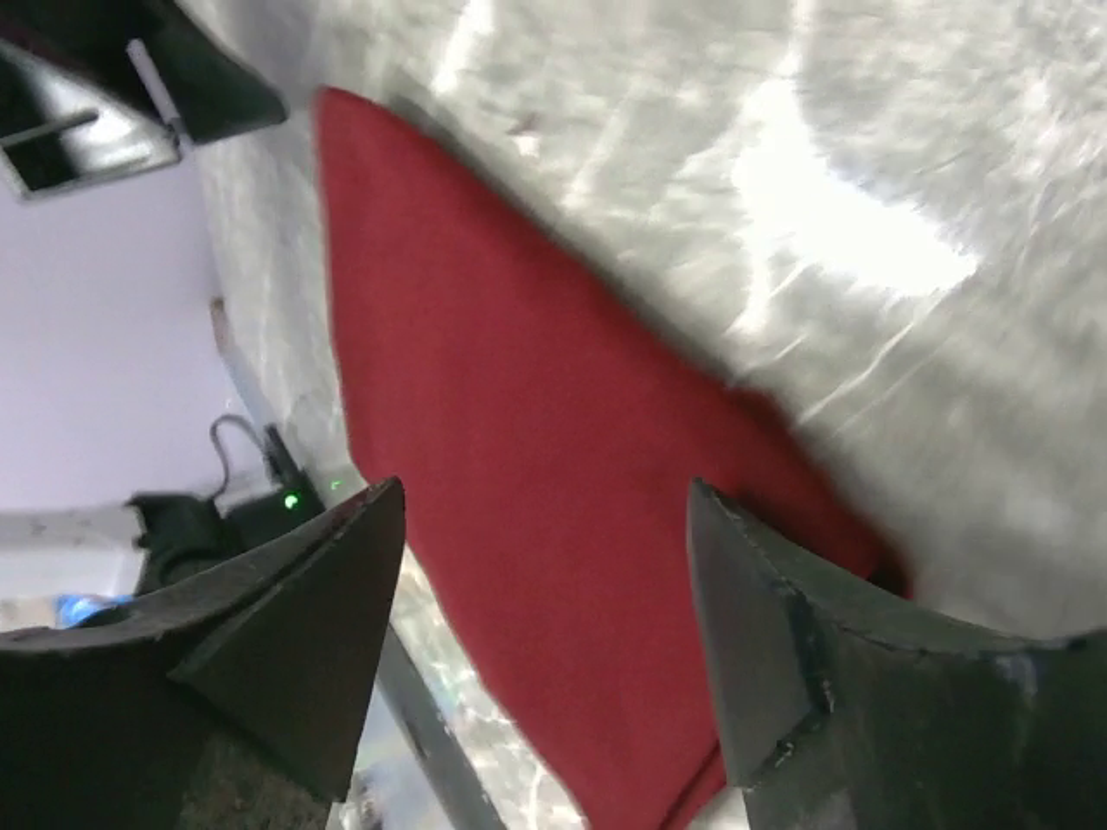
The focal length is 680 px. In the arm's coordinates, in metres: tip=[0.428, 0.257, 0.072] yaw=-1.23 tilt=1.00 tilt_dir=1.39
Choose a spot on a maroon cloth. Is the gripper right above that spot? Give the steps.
Maroon cloth: pixel (543, 431)
Spot straight below the gripper: (668, 446)
Offset right in the picture: about -0.050 m
Offset up in the picture: about -0.015 m (as if seen from straight overhead; perspective puts the point's pixel above the landing spot)
Picture right, in the arm's axes = (cos(yaw), sin(yaw)) = (cos(-1.23), sin(-1.23)) = (0.334, -0.942)
Picture up, in the arm's axes = (-sin(yaw), cos(yaw)) = (0.942, 0.334)
Move = offset right * picture right + offset up * picture up = -0.050 * (0.334, -0.942) + (-0.015) * (0.942, 0.334) = (-0.031, 0.042) m
Target = tip + move = (0.428, 0.257) + (-0.031, 0.042) = (0.397, 0.299) m
Distance to move = sqrt((-0.031)^2 + 0.042^2) = 0.052 m
Lined up (within 0.02 m)? 0.052 >= 0.02, so no
